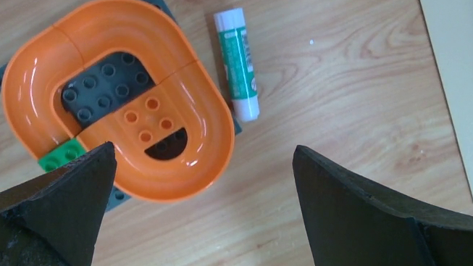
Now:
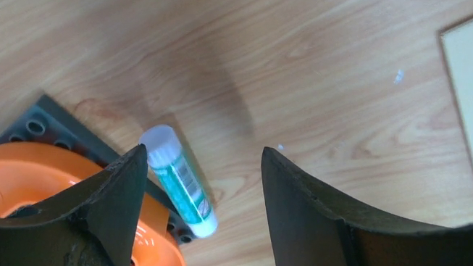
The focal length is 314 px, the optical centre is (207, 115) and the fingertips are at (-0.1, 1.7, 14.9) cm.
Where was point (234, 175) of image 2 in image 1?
[275, 69]
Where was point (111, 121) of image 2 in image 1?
[191, 5]
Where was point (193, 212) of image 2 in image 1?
[247, 84]
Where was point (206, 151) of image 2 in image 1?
[259, 41]
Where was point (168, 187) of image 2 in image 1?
[233, 51]
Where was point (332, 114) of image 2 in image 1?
[348, 14]
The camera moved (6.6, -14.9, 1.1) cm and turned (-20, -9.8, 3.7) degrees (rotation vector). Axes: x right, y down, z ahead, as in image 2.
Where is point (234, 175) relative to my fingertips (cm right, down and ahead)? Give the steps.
Same point in image 1: (275, 69)
Lens distortion: small
With the camera's turn undone = (275, 69) rotated by (20, 9.8, -3.7) degrees = (340, -69)
Shift in y = -69 − 175 = -244 px
Pixels from centre = -69 − 115 = -184 px
Depth = (focal length × move down − pixels from centre × move ahead) ÷ shift = (314 × (-14.9) − (-184) × 1.1) ÷ (-244) = (-4678.6 − (-202.4)) ÷ (-244) = -4476.2 ÷ (-244) = 18.3 cm
Right of the camera = (x − centre x) × depth ÷ focal length = (234 − 207) × 18.3 ÷ 314 = 1.6 cm
Down from the camera = (y − centre y) × depth ÷ focal length = (175 − 115) × 18.3 ÷ 314 = 3.5 cm
Offset = (right, down, depth) − fingertips = (1.6, 3.5, 18.3) − (-0.1, 1.7, 14.9) = (1.7, 1.8, 3.4) cm
If I closed now, would that point be between the fingertips? no
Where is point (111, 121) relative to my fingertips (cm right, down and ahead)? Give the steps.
Same point in image 1: (191, 5)
Lens distortion: small
With the camera's turn undone = (191, 5) rotated by (20, 9.8, -3.7) degrees = (235, -143)
Shift in y = -143 − 121 = -264 px
Pixels from centre = -143 − 115 = -258 px
Depth = (focal length × move down − pixels from centre × move ahead) ÷ shift = (314 × (-14.9) − (-258) × 1.1) ÷ (-264) = (-4678.6 − (-283.8)) ÷ (-264) = -4394.8 ÷ (-264) = 16.6 cm
Right of the camera = (x − centre x) × depth ÷ focal length = (111 − 207) × 16.6 ÷ 314 = -5.1 cm
Down from the camera = (y − centre y) × depth ÷ focal length = (121 − 115) × 16.6 ÷ 314 = 0.3 cm
Offset = (right, down, depth) − fingertips = (-5.1, 0.3, 16.6) − (-0.1, 1.7, 14.9) = (-5.0, -1.4, 1.7) cm
If I closed now, would that point be between the fingertips? no
